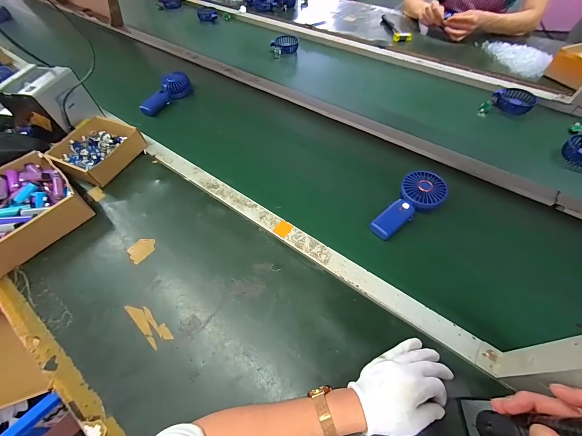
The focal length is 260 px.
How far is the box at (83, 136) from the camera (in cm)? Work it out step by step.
Opposite edges: (74, 177), (130, 125)
Actual size ≈ 18.7 cm
Size in pixels = √((130 - 74)² + (177 - 125)²) = 76 px
Distance from the camera = focal length · actual size / size in pixels = 260 · 18.7 / 76 = 64.0 cm
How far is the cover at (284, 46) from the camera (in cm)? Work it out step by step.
Opposite edges: (269, 44), (298, 44)
Actual size ≈ 10.8 cm
Size in pixels = 298 - 269 = 29 px
Distance from the camera = focal length · actual size / size in pixels = 260 · 10.8 / 29 = 96.8 cm
